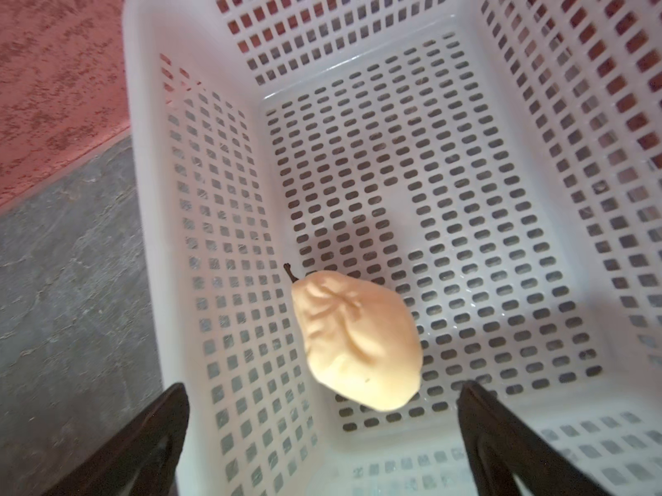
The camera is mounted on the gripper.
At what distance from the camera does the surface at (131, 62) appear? 16 cm.
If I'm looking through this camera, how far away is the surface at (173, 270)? 13 cm.
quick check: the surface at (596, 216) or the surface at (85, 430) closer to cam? The surface at (596, 216).
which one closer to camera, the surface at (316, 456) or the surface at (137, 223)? The surface at (316, 456).
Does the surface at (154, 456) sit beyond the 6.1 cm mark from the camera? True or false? True.
